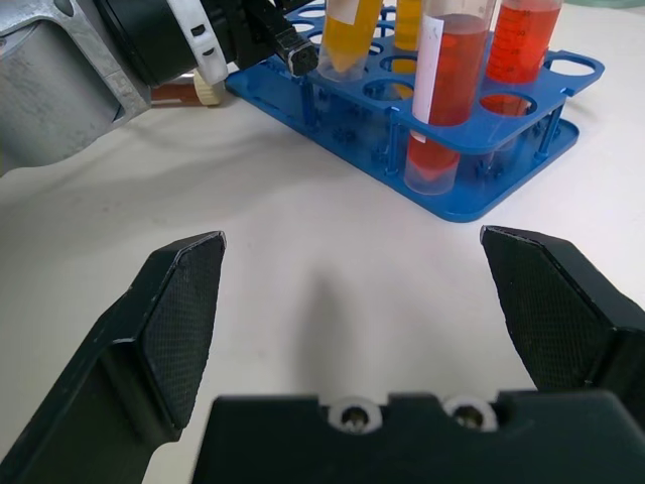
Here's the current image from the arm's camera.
Q1. How far apart are the point at (x=241, y=360) and the point at (x=281, y=323) in real space, point to point?
A1. 0.02 metres

Q2. Find the depth of the point at (x=281, y=323).
A2. 0.16 metres

Q3. Pick the nearer of the point at (x=553, y=279) and the point at (x=427, y=160).
A3. The point at (x=553, y=279)

Q4. Estimate the camera's range to the point at (x=561, y=77).
A4. 0.22 metres

Q5. Tell me how far into the scene the point at (x=424, y=59) sits, measured from the camera.
A5. 0.18 metres

Q6. Compute the depth of the point at (x=297, y=62) in camera coordinates.
A6. 0.17 metres

